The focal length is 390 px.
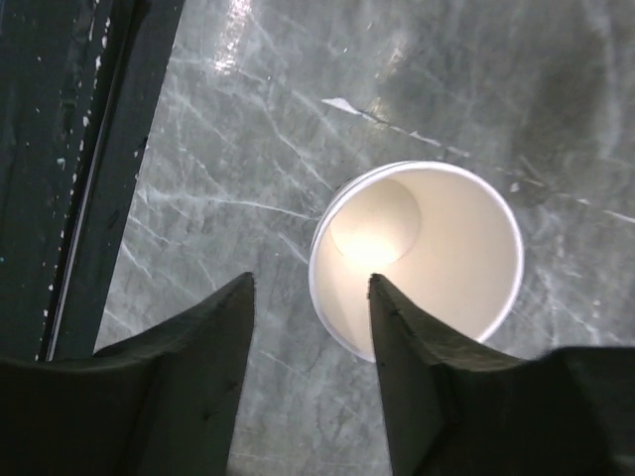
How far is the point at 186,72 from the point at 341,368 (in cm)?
24.2

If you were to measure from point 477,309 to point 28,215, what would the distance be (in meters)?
0.291

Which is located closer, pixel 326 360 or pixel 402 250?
pixel 402 250

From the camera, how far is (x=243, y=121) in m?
0.263

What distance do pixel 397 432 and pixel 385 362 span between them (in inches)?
0.81

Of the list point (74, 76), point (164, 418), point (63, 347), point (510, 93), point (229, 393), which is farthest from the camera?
point (63, 347)

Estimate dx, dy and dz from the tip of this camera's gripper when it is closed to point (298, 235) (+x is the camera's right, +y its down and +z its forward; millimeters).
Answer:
(-14, -19, 133)

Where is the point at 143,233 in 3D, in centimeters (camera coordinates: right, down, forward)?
(-12.9, -0.2, 27.5)

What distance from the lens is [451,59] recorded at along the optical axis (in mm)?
262

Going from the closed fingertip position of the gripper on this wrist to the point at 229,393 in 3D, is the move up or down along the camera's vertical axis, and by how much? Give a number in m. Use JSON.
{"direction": "down", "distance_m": 0.026}

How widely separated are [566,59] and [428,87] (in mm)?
98

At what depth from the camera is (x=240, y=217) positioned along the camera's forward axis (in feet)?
0.909

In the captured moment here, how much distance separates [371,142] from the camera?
27.1 centimetres

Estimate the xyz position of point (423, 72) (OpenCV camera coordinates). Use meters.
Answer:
(0.066, -0.110, 0.263)

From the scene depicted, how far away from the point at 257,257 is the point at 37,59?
0.188 metres

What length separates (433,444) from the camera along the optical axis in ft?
0.210

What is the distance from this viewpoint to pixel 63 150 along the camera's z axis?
0.846 feet

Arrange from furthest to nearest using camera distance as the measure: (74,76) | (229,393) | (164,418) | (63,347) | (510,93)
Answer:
(63,347), (510,93), (74,76), (229,393), (164,418)

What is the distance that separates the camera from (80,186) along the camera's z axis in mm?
266

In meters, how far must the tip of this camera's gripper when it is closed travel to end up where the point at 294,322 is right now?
0.157

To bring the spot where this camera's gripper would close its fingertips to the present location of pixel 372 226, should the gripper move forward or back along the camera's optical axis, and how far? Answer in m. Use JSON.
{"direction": "forward", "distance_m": 0.130}

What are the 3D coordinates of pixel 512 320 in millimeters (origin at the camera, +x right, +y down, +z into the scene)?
(149, 68, 309)

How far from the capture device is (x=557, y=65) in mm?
267

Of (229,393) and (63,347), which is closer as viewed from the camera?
(229,393)

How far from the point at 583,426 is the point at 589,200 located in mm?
318

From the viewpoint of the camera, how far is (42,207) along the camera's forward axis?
26.4 centimetres
